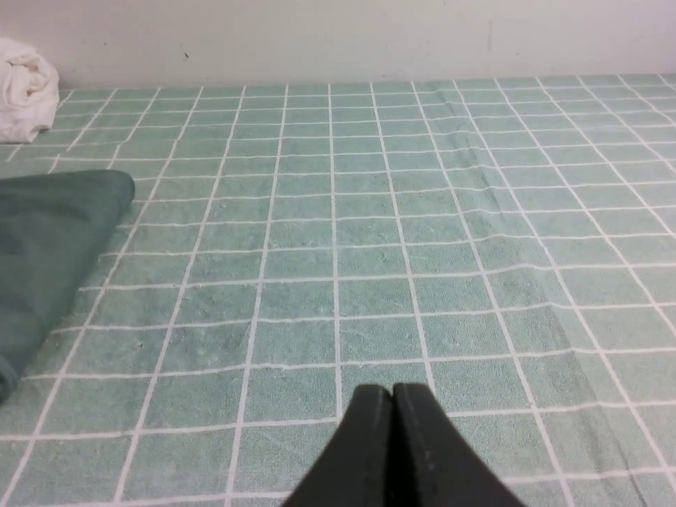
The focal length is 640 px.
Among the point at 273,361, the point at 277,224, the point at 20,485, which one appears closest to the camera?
the point at 20,485

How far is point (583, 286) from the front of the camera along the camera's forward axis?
0.402 metres

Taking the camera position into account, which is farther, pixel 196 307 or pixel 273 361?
pixel 196 307

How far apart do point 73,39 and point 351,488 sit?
2.535 ft

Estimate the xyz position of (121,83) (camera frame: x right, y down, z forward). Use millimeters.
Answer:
(-252, -199, 768)

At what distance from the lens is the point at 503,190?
517mm

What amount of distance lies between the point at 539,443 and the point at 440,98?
0.489 meters

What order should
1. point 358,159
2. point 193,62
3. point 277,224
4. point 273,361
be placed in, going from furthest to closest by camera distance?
point 193,62 → point 358,159 → point 277,224 → point 273,361

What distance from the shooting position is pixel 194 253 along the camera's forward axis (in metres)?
0.450

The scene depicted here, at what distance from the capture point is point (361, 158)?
0.577 meters

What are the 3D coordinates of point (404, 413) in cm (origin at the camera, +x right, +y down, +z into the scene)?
(1.1, 2.5, 10.0)

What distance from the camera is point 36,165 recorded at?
57.8 cm

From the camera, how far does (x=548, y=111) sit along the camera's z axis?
660 mm

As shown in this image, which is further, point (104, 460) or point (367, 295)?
point (367, 295)

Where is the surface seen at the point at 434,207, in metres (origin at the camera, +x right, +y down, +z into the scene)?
(0.076, -0.036, 0.497)

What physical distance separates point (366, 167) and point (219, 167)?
0.425 ft

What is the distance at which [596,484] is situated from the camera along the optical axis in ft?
0.900

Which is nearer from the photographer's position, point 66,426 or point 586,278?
point 66,426

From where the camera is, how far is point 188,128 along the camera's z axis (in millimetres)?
647

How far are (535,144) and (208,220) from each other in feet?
1.018

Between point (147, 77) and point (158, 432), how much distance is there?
55.2 centimetres

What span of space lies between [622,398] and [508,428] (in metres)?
0.063

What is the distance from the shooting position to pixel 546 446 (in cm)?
29.5
